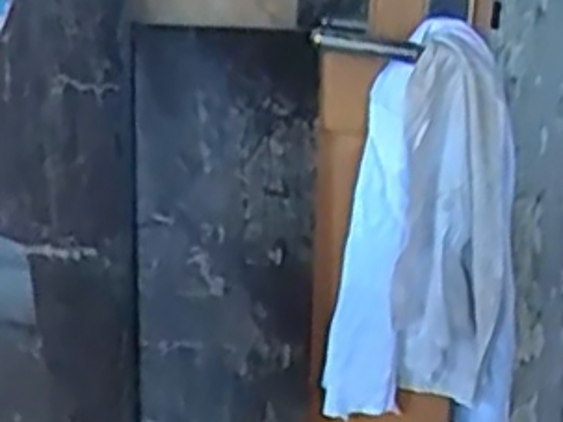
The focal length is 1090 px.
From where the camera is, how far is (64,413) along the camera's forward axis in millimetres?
1095

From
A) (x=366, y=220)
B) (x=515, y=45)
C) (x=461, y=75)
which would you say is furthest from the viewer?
(x=515, y=45)

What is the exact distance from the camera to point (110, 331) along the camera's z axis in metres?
1.058

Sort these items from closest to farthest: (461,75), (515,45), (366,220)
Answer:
1. (461,75)
2. (366,220)
3. (515,45)

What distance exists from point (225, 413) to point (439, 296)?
25.1 cm

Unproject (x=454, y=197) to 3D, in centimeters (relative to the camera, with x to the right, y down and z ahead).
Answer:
(15.0, -1.1, 93.6)

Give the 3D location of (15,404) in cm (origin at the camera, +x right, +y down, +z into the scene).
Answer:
(-26.3, 19.2, 110.1)

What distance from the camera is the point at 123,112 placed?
99.4 cm

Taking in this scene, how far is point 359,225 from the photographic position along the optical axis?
103.9 centimetres

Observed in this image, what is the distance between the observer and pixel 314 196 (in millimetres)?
1034

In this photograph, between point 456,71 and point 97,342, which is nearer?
point 456,71

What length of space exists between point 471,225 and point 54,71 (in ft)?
1.295

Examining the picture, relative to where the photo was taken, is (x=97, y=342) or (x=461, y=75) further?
(x=97, y=342)

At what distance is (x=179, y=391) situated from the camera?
1.082m

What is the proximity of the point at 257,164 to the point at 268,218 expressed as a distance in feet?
0.189

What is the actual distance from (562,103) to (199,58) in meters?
0.506

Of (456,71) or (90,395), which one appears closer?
(456,71)

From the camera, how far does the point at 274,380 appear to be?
107.2 centimetres

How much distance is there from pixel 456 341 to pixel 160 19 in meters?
0.402

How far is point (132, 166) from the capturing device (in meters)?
1.010

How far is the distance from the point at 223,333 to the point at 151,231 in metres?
0.123

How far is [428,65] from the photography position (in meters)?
0.940

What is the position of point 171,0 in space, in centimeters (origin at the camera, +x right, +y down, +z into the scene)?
(-9.5, -18.2, 95.4)
